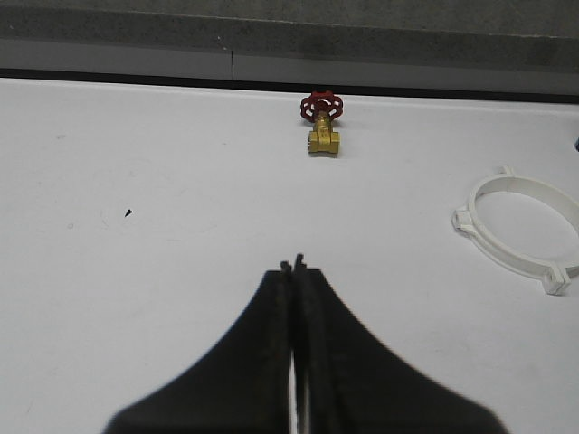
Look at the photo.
Question: If you measured from the camera, would the point at (x=101, y=368) or the point at (x=284, y=280) be closer?
A. the point at (x=284, y=280)
B. the point at (x=101, y=368)
Answer: A

Question: Is the point at (x=504, y=350) nearer the camera than the point at (x=191, y=72) is?
A. Yes
B. No
Answer: A

Question: The point at (x=547, y=250) and the point at (x=452, y=351): which of them is farther from the lens?
A. the point at (x=452, y=351)
B. the point at (x=547, y=250)
Answer: B

Question: Next, the distance between the point at (x=121, y=346) and the point at (x=452, y=351).
A. 42.4 centimetres
B. 25.6 centimetres
Answer: B

Question: How far off is the point at (x=121, y=346) from whoever took this picture?
A. 67.8 centimetres
B. 8.5 centimetres
C. 17.0 centimetres
D. 33.9 centimetres
Answer: D

